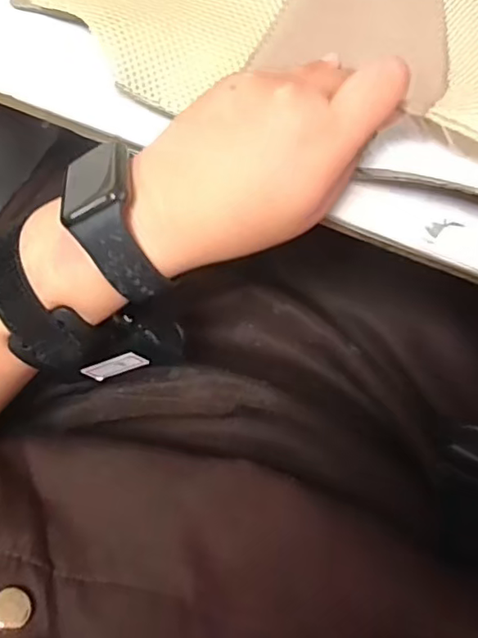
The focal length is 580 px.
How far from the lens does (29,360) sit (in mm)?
249

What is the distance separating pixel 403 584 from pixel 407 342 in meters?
0.213

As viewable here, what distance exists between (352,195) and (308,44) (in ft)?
0.258

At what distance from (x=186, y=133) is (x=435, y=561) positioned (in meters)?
0.207

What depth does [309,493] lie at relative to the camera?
26.5cm

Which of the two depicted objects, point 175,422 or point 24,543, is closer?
point 24,543

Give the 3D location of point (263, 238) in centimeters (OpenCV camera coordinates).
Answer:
(0.9, -3.4, 23.6)

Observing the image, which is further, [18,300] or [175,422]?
[175,422]

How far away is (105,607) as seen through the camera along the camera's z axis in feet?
0.676

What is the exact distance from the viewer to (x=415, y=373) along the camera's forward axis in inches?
16.98

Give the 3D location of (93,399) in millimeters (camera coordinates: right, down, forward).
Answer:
(-86, 45, 341)

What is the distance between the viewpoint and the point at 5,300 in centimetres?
23.6

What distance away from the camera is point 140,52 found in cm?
25.8

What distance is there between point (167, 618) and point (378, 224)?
0.187m

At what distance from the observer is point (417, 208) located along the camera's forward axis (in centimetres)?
29.0

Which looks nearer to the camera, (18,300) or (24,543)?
(24,543)

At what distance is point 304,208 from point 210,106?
0.056 meters

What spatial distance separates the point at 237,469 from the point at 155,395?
0.106m

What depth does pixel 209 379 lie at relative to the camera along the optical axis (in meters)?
0.353

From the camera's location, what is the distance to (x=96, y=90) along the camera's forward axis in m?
0.277

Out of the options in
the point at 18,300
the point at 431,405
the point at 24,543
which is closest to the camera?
the point at 24,543

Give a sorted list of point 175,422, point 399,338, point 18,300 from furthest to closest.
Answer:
point 399,338 → point 175,422 → point 18,300

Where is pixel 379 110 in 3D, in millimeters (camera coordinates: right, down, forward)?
(53, -80, 221)
